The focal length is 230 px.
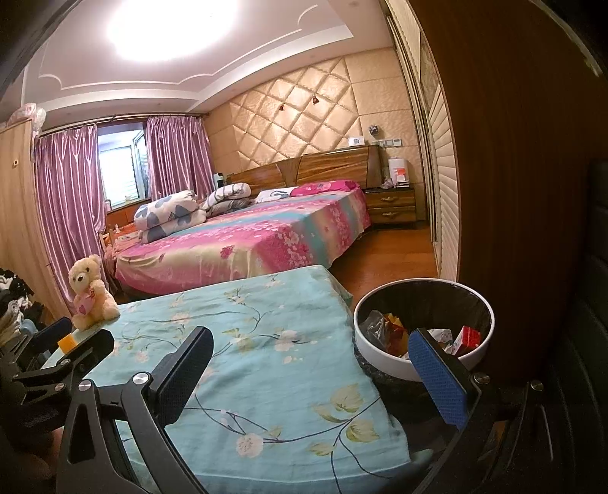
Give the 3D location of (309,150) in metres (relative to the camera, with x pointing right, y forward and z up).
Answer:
(0.010, 2.545, 1.321)

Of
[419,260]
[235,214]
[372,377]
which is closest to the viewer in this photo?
[372,377]

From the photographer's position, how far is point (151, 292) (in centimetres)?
121.4

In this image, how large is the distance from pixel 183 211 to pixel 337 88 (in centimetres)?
207.4

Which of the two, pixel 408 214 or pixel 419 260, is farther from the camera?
pixel 408 214

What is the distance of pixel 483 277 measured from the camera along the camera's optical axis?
1.272 feet

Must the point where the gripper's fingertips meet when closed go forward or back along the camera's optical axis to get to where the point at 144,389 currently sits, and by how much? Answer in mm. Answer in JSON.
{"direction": "back", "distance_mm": 74}

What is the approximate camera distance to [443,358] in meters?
0.076

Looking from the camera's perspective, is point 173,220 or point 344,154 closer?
point 173,220

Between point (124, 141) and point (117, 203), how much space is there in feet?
3.473

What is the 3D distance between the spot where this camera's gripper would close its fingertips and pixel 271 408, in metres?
0.149

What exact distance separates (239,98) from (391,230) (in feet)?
8.666

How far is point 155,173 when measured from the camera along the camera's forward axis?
7.586 ft

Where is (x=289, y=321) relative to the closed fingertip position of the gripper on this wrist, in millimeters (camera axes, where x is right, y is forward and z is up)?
(-31, 232, -55)

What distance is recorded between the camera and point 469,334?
9.64 inches

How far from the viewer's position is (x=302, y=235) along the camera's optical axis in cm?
112.7

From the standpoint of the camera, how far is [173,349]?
0.333 meters

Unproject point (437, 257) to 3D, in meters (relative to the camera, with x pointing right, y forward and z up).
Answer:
(0.840, 1.371, 0.037)

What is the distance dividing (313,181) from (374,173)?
2.216ft

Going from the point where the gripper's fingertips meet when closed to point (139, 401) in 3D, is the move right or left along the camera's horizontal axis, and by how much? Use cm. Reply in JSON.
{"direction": "left", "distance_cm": 5.3}

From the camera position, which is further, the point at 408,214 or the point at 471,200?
the point at 408,214

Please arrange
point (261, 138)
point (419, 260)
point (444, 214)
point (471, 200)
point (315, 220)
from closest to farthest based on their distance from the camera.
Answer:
1. point (471, 200)
2. point (444, 214)
3. point (315, 220)
4. point (419, 260)
5. point (261, 138)

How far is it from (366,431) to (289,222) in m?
1.014

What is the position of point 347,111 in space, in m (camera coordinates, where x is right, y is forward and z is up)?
(0.431, 2.180, 1.665)

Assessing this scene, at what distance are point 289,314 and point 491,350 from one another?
49.2 centimetres

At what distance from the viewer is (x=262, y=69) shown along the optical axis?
2.000 meters

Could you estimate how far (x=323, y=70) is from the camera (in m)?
2.046
